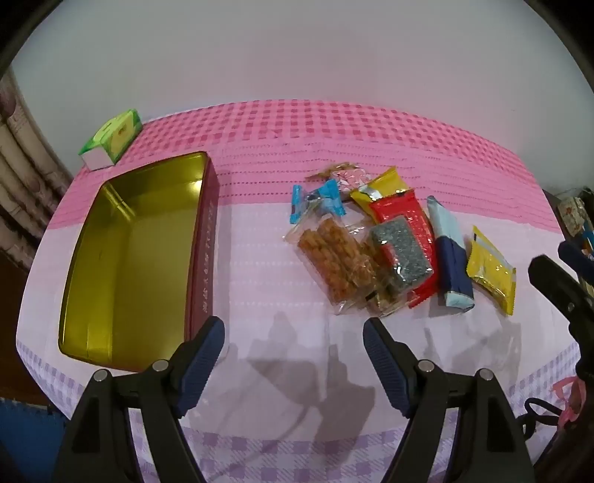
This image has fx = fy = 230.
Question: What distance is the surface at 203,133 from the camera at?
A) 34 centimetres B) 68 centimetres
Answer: A

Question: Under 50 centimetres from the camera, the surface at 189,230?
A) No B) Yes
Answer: B

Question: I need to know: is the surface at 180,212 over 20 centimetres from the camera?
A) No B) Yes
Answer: B

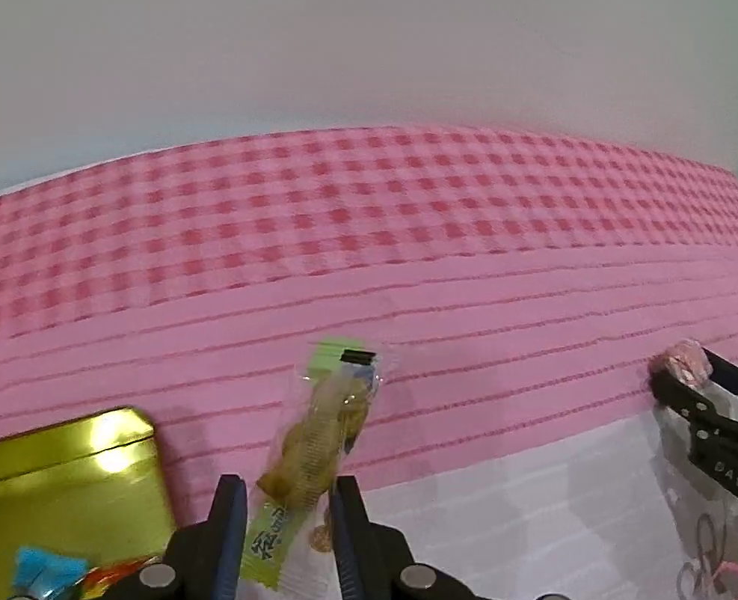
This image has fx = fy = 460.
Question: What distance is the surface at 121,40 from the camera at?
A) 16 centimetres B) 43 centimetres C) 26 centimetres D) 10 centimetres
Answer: C

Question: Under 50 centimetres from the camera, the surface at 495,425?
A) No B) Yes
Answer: B

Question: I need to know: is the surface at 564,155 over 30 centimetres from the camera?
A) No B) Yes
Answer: B

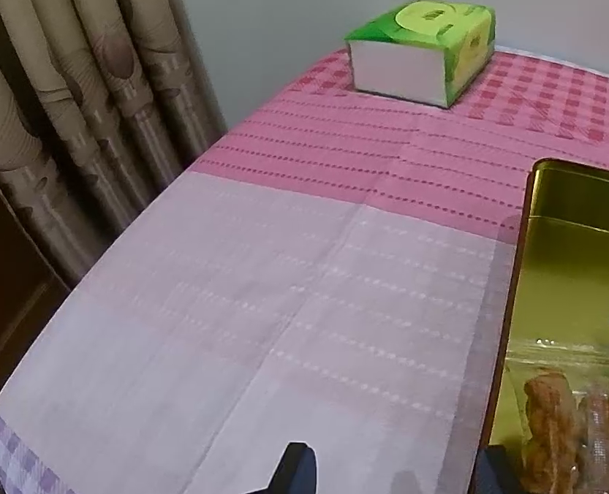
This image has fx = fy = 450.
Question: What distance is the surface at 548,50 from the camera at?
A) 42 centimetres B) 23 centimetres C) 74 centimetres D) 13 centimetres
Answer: A

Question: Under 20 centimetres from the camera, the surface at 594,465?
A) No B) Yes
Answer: B

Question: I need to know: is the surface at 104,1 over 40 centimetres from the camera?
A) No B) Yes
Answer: B

